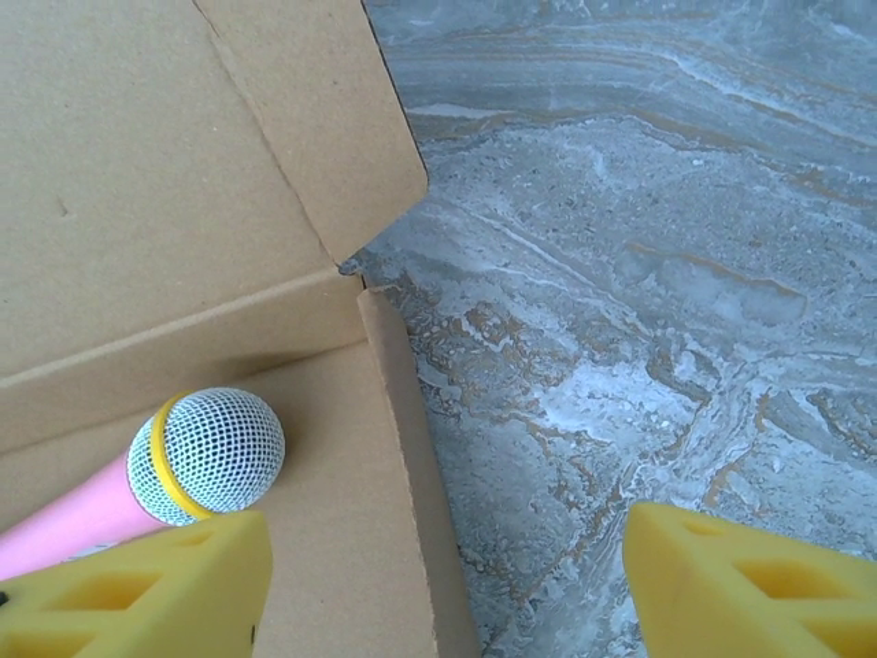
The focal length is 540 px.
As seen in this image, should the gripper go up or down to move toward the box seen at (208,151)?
up
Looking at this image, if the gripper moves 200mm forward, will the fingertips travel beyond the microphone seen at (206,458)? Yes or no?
Yes.
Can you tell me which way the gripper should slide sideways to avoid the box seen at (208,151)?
right
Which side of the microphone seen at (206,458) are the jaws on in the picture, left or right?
right
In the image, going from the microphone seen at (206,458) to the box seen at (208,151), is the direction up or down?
up
